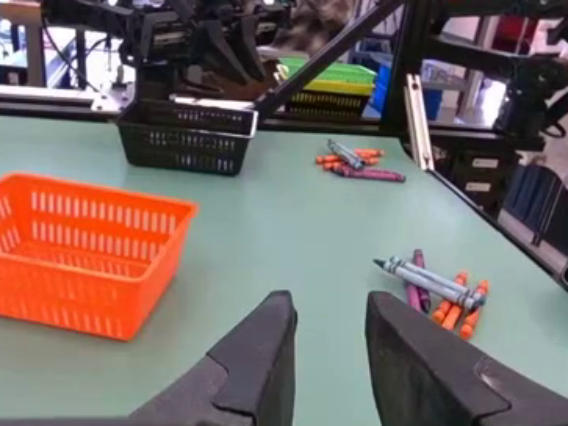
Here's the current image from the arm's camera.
How much approach distance remains between the fingertips and the orange basket near 36,270? Report lengths in inches. Return JSON. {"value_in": 6.6}
Looking at this frame, should the TCP go left to align with the orange basket near 36,270? Return JSON. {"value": true}
